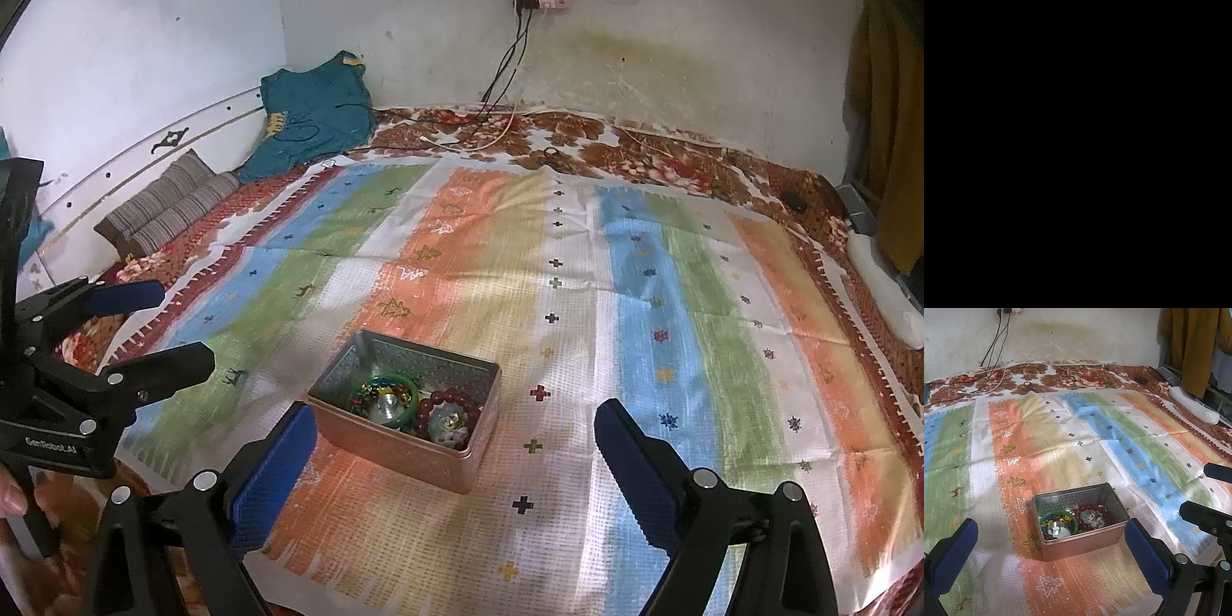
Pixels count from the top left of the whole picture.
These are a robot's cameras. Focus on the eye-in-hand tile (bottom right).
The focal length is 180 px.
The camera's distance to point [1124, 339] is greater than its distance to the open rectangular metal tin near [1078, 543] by 82.4 cm.
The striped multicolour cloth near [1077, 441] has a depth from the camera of 50.8 cm.
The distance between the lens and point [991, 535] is 26.7 cm.
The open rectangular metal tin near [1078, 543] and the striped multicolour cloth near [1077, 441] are 31.5 cm apart.
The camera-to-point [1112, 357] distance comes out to 115.0 cm.
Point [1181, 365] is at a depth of 106.7 cm.
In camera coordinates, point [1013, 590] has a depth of 20.4 cm.
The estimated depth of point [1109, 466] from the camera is 45.9 cm.
